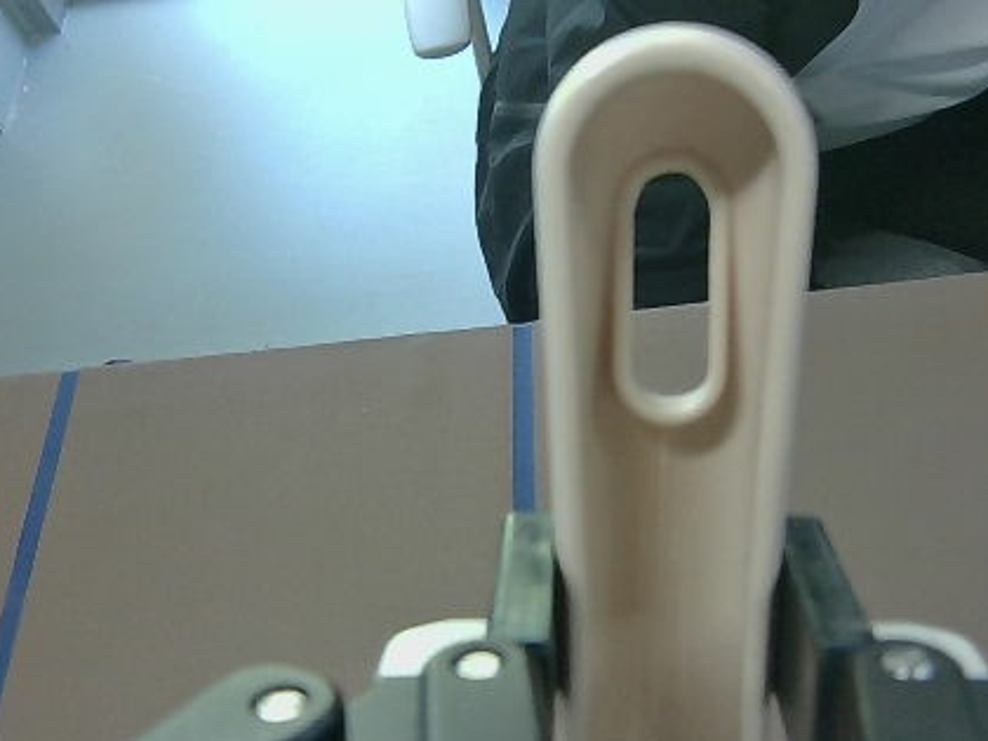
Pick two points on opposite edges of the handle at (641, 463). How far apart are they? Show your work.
Real size ~ 3.0 cm
Opposite edges: (549, 463), (786, 463)
Size in the image = 786 - 549 = 237 px
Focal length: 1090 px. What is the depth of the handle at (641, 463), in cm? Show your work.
Distance = focal length * real size / size in the image = 1090 * 3.0 / 237 = 13.8 cm
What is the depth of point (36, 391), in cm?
56.1
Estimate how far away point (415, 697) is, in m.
0.11
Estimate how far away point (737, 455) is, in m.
0.14
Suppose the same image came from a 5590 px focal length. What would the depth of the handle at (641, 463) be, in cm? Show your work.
Distance = focal length * real size / size in the image = 5590 * 3.0 / 237 = 70.8 cm
